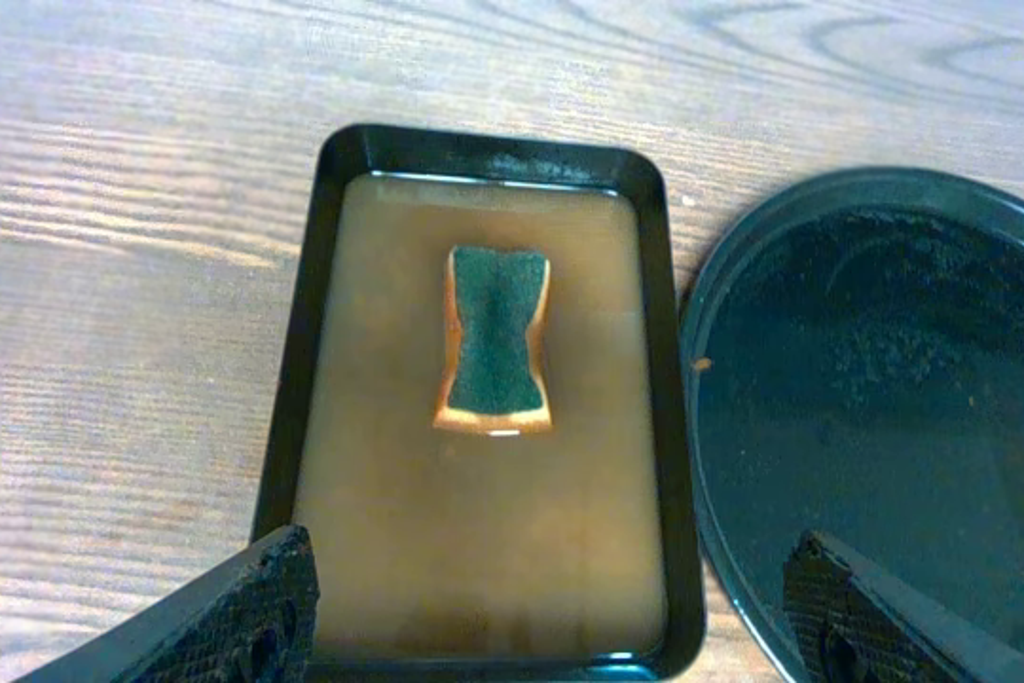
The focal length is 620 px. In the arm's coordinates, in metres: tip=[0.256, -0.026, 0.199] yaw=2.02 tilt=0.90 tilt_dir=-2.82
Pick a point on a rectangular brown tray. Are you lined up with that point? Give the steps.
Rectangular brown tray: at (492, 551)
Going straight down, the gripper lands at: (477, 605)
Gap right in the picture ≈ 0.005 m
Gap up in the picture ≈ 0.023 m
Picture right, in the arm's axes = (cos(yaw), sin(yaw)) = (cos(2.02), sin(2.02)) = (-0.434, 0.901)
Picture up, in the arm's axes = (-sin(yaw), cos(yaw)) = (-0.901, -0.434)
Move = gap right × picture right + gap up × picture up = 0.005 × (-0.434, 0.901) + 0.023 × (-0.901, -0.434) = (-0.023, -0.005) m
Target = tip + move = (0.256, -0.026) + (-0.023, -0.005) = (0.233, -0.031) m
Length of the move = √((-0.023)² + (-0.005)²) = 0.024 m
Lined up (within 0.02 m)? 0.024 ≥ 0.02, so no
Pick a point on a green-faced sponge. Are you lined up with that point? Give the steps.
Green-faced sponge: at (493, 336)
Going straight down, the gripper lands at: (477, 605)
Gap right in the picture ≈ -0.001 m
Gap up in the picture ≈ 0.119 m
Picture right, in the arm's axes = (cos(yaw), sin(yaw)) = (cos(2.02), sin(2.02)) = (-0.434, 0.901)
Picture up, in the arm's axes = (-sin(yaw), cos(yaw)) = (-0.901, -0.434)
Move = gap right × picture right + gap up × picture up = -0.001 × (-0.434, 0.901) + 0.119 × (-0.901, -0.434) = (-0.107, -0.053) m
Target = tip + move = (0.256, -0.026) + (-0.107, -0.053) = (0.149, -0.079) m
Length of the move = √((-0.107)² + (-0.053)²) = 0.119 m
Lined up (within 0.02 m)? 0.119 ≥ 0.02, so no
